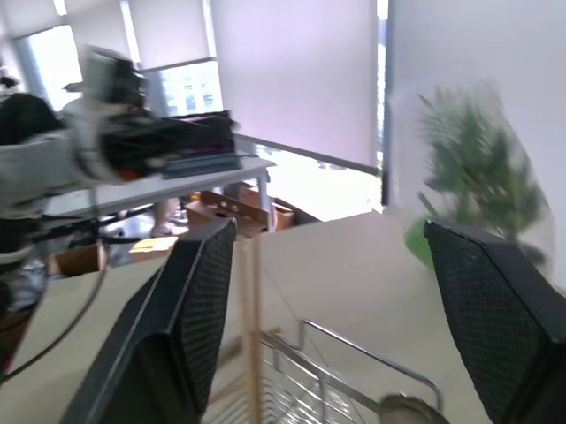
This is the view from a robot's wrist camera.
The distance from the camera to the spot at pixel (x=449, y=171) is 19.9 inches.
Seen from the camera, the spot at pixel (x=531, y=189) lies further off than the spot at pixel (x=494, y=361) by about 16.0 inches.
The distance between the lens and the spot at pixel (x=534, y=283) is 2.5 inches.
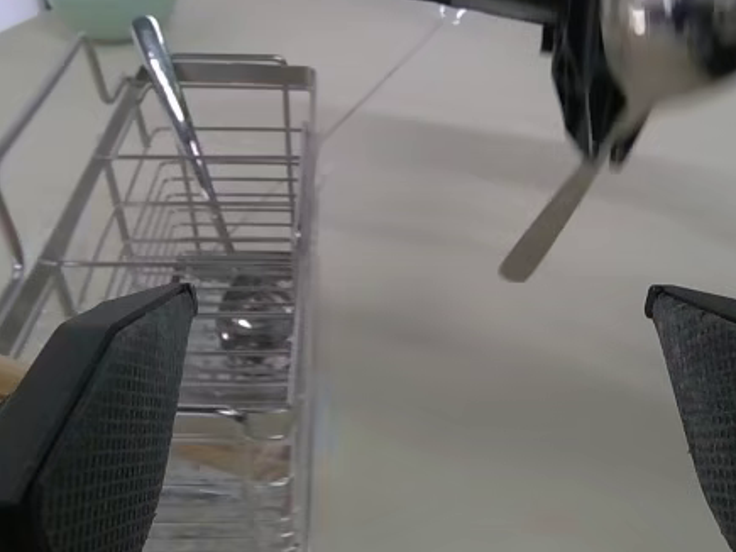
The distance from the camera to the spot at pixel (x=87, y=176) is 9.4 inches.
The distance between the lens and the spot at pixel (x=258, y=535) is 8.4 inches.
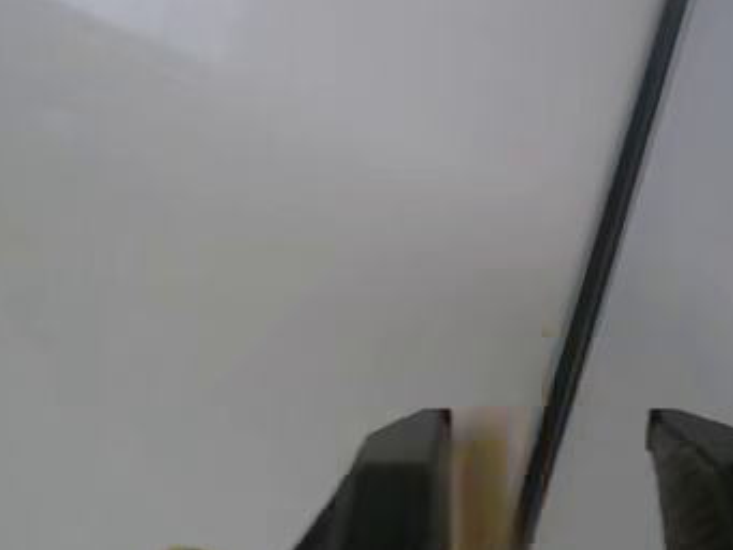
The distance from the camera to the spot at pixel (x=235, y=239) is 22.7 inches.
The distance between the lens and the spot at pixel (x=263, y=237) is 23.1 inches.
